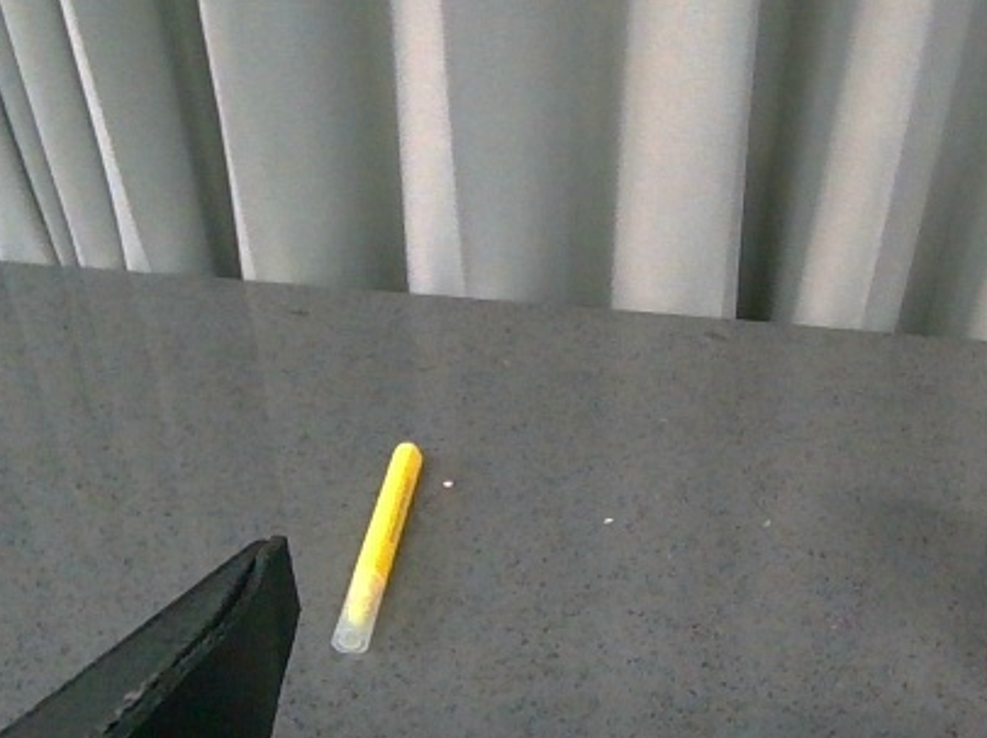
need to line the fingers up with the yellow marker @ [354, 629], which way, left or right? Left.
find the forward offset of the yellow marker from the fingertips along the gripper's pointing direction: Roughly 22.8 centimetres.
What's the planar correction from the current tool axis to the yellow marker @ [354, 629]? Left by 10.9 centimetres; down by 23.2 centimetres.
